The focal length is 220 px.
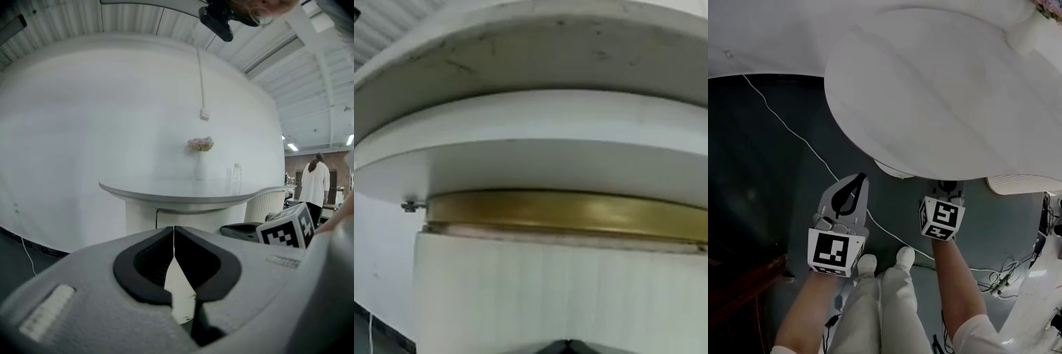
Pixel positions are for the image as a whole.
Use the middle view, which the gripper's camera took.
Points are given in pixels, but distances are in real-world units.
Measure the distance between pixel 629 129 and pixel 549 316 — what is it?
9.6cm

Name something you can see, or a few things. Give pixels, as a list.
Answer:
- gold band (583, 218)

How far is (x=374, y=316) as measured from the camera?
3.712 ft

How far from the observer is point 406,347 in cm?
92.4

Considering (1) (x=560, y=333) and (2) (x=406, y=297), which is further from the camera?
(2) (x=406, y=297)

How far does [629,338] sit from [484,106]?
12.7 cm

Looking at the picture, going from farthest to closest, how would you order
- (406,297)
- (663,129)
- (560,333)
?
(406,297), (560,333), (663,129)

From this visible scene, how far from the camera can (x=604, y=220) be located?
107 mm

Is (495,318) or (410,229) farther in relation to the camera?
(410,229)

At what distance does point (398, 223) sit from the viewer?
3.851 ft

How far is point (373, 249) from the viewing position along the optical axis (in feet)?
4.22

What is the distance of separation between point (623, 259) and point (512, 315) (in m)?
0.07

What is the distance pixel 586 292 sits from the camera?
9.7 cm

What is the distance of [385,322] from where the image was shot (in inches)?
42.42

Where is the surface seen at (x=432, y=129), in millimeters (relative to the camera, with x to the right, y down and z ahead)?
(-37, -19, 85)

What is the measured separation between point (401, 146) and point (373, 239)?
5.334ft

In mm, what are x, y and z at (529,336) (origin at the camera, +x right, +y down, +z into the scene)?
(-4, 84, 97)

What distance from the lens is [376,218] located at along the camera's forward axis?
4.383ft
